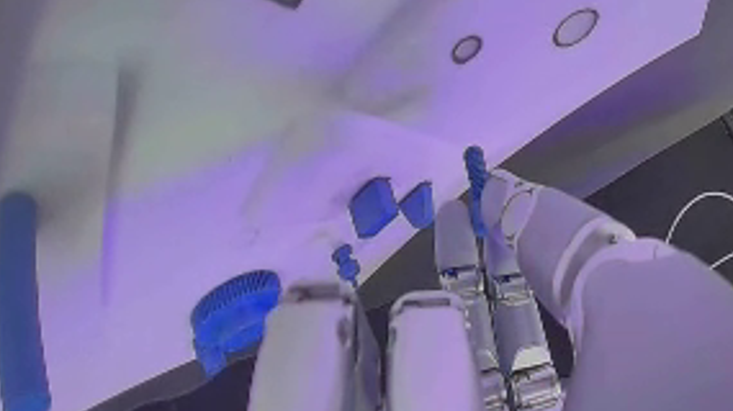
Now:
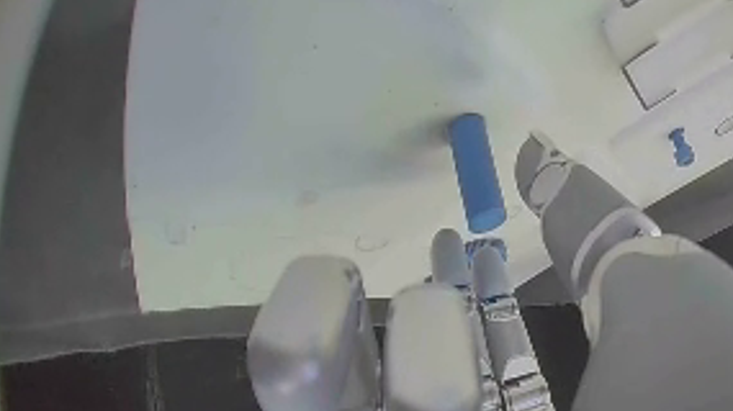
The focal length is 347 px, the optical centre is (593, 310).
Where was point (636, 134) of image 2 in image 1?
[391, 67]
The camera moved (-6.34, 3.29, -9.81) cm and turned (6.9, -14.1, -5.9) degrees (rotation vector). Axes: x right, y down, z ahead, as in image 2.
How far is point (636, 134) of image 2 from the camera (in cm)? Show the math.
Match in image 1: (391, 67)
Lens distortion: too large to triangulate
Depth ≈ 21.3 cm
